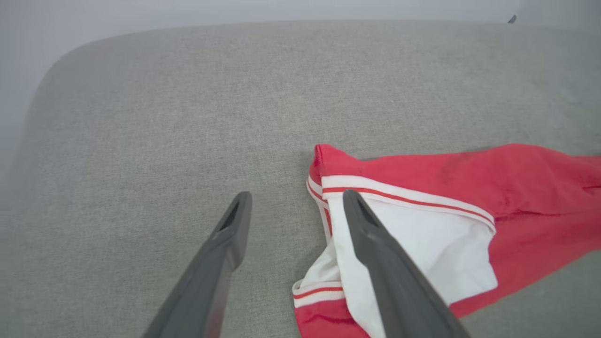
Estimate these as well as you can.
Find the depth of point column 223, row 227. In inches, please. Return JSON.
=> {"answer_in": 3.3}
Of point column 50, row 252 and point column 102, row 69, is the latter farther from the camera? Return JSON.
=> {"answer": true}
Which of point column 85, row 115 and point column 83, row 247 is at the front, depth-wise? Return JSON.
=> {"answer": "point column 83, row 247"}
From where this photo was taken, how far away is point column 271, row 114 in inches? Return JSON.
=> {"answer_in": 10.3}
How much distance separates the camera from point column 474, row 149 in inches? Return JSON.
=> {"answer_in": 10.1}
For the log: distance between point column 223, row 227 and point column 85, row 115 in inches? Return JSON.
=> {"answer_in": 11.9}
